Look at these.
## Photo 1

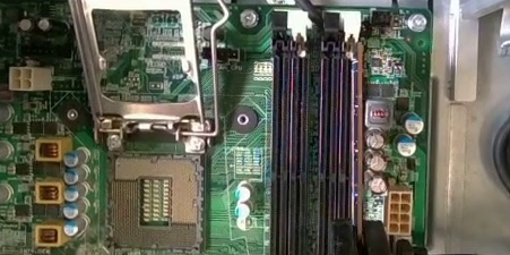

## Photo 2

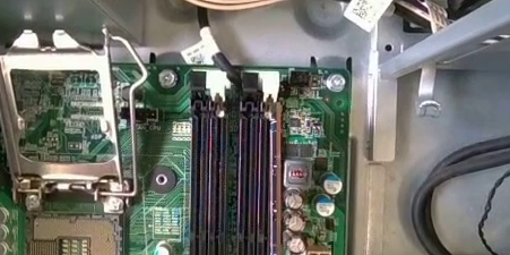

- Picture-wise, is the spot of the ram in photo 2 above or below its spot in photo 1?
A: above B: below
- B: below
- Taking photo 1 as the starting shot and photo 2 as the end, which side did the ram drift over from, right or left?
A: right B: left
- A: right
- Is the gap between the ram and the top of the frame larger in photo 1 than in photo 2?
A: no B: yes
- A: no
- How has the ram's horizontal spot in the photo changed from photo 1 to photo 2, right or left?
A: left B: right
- A: left
